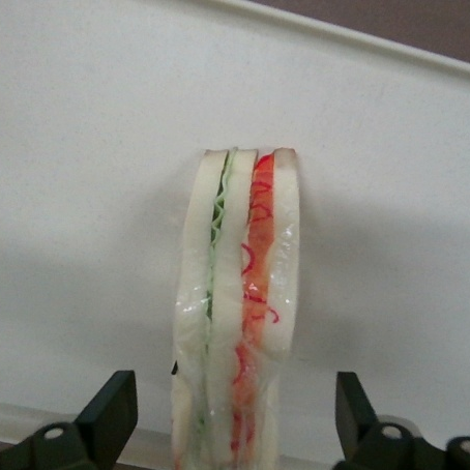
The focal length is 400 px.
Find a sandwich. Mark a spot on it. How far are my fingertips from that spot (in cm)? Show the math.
Where the fingertips would meet: at (239, 382), depth ≈ 16.3 cm
Sandwich: at (236, 321), depth ≈ 15.6 cm
Forward = object depth - fingertip depth = 15.6 - 16.3 = -0.7 cm
Right of the fingertips ≈ 0.0 cm
Down from the fingertips ≈ -2.6 cm
Straight-line distance = √(forward² + right² + down²) = √((-0.7)² + 0.0² + (-2.6)²) = 2.7 cm
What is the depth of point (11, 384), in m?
0.244
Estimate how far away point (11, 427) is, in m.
0.251
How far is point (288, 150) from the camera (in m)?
0.201
